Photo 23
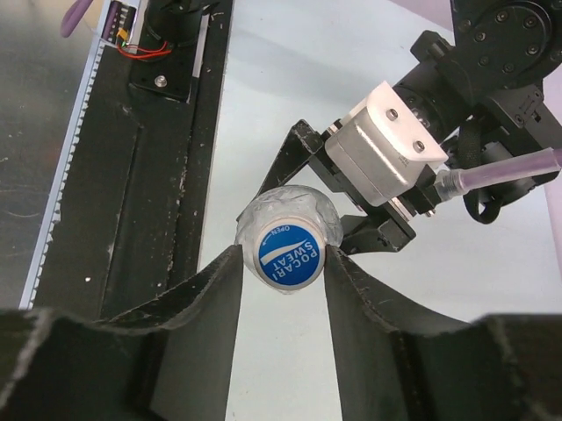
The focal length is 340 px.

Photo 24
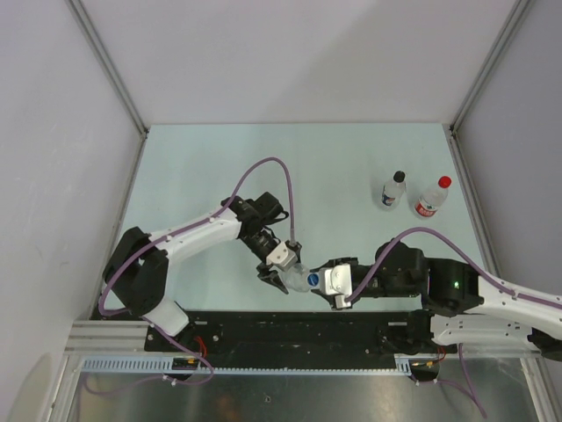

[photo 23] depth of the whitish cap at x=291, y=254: 13.2 centimeters
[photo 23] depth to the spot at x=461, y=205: 59.6 centimeters
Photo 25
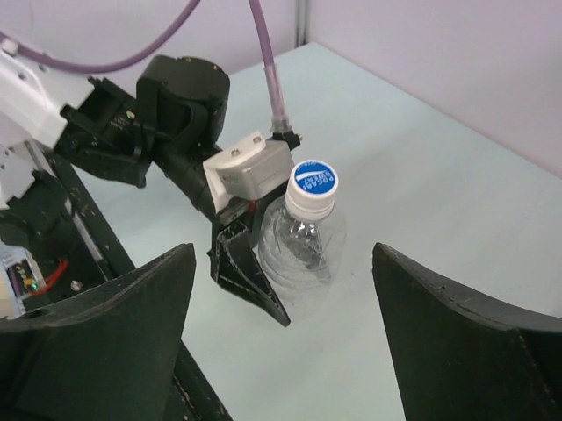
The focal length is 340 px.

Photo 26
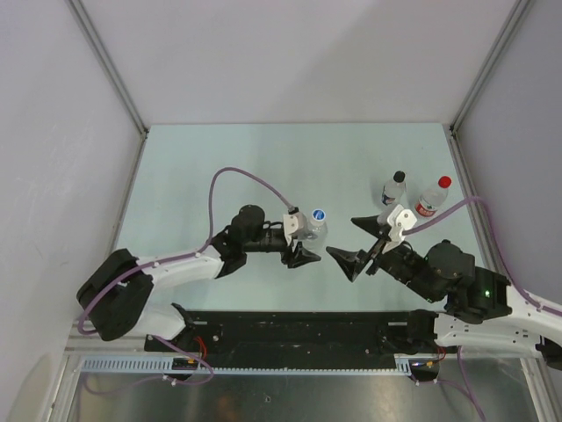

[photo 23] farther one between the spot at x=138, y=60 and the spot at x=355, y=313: the spot at x=138, y=60
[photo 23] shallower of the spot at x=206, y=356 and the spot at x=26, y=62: the spot at x=206, y=356
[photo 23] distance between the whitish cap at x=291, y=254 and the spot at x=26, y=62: 41.7 centimeters
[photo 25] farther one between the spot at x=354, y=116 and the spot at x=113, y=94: the spot at x=354, y=116
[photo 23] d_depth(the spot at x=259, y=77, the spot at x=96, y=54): 9.4 centimeters
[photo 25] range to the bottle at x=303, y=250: 22.6 centimeters
